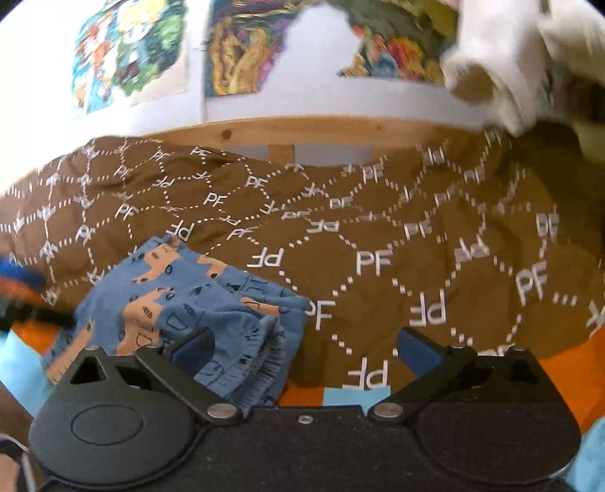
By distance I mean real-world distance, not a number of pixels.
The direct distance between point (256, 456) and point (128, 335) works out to 8 inches.
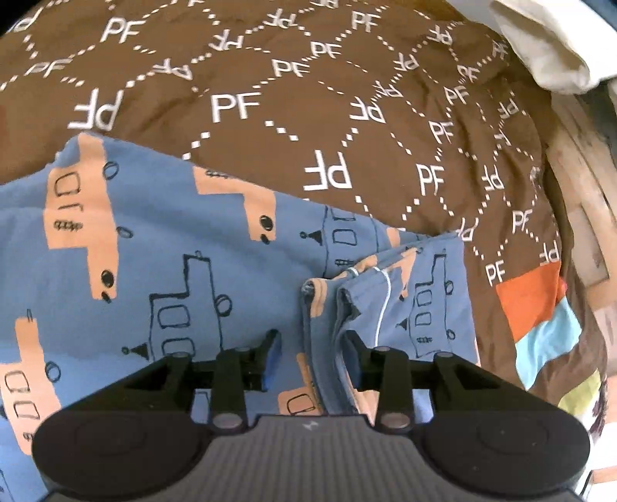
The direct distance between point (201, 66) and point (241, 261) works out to 6 inches.
